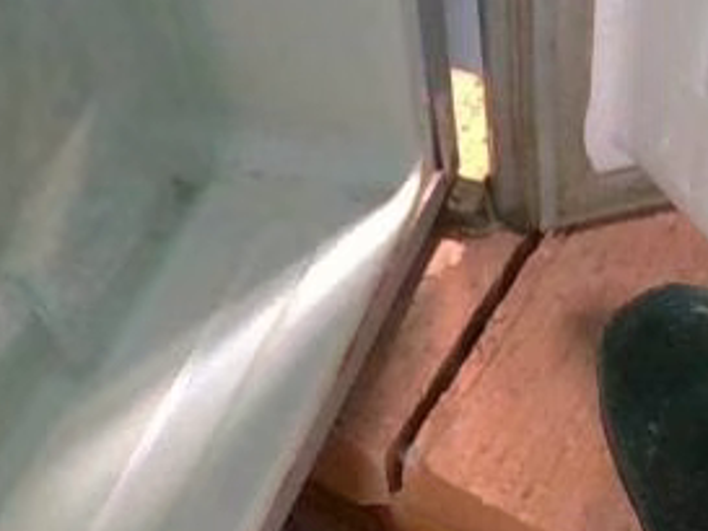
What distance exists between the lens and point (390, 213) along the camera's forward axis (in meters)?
0.408

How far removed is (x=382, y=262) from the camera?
0.399 m

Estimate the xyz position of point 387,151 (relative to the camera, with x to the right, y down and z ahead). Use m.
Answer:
(0.012, -0.045, 0.420)

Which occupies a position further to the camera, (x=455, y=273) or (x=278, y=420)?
(x=455, y=273)

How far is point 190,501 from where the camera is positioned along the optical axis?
347 mm

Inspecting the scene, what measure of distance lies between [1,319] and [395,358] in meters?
0.157

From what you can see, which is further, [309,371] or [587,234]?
[587,234]

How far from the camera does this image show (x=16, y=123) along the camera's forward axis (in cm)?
35.0

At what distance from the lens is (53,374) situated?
0.375 meters

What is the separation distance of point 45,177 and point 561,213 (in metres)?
0.213

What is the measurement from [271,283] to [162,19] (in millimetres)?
112

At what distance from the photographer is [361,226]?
40.4cm

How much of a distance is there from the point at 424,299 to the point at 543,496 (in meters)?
0.091

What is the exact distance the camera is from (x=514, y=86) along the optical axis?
0.402 meters

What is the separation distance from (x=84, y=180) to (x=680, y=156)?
210 mm

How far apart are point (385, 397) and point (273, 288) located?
6.8 centimetres

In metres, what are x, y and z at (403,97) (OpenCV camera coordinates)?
(0.017, -0.064, 0.410)

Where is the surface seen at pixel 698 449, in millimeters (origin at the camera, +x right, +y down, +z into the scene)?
(27, 15, 87)

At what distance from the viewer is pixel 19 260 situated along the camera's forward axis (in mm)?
366

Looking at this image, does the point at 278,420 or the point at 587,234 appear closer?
the point at 278,420

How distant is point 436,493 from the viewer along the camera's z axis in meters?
0.433
